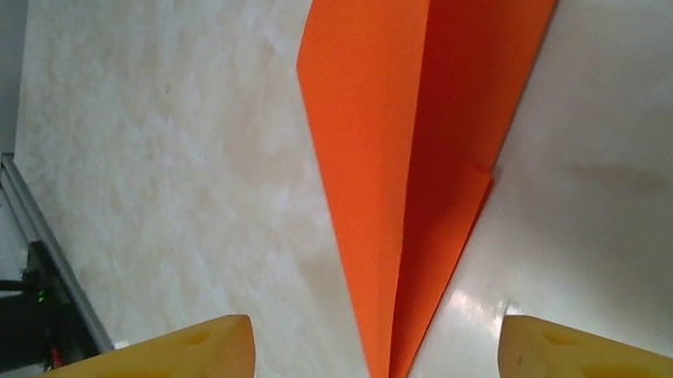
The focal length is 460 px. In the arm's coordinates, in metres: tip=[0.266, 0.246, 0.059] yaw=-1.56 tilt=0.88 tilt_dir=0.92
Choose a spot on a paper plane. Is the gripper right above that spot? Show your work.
Paper plane: at (427, 102)
Where the gripper would land: (496, 296)
Gap right in the picture ≈ -0.017 m
Gap up in the picture ≈ 0.056 m
Picture right, in the arm's axes = (cos(yaw), sin(yaw)) = (cos(-1.56), sin(-1.56)) = (0.011, -1.000)
Picture up, in the arm's axes = (-sin(yaw), cos(yaw)) = (1.000, 0.011)
Move = gap right × picture right + gap up × picture up = -0.017 × (0.011, -1.000) + 0.056 × (1.000, 0.011) = (0.056, 0.018) m
Goal = tip + move = (0.266, 0.246) + (0.056, 0.018) = (0.322, 0.264) m
Length of the move = √(0.056² + 0.018²) = 0.059 m
Lined up (within 0.02 m)? 0.059 ≥ 0.02, so no
